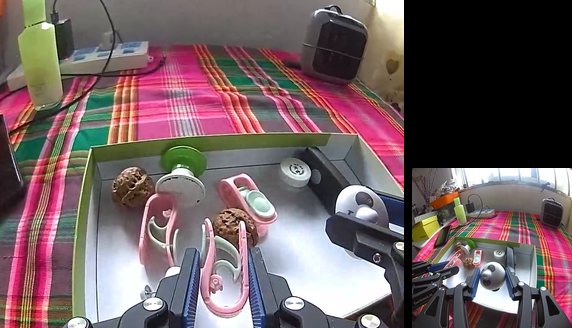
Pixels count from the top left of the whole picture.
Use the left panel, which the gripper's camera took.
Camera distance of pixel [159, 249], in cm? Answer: 14.2 cm
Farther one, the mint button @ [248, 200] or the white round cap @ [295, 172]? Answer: the white round cap
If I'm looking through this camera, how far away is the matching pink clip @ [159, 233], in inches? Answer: 5.9 in
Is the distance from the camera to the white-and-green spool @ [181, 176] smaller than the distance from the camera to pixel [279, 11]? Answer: yes
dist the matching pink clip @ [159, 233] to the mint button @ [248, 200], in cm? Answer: 6.2 cm
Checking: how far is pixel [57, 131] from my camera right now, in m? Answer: 0.245 m
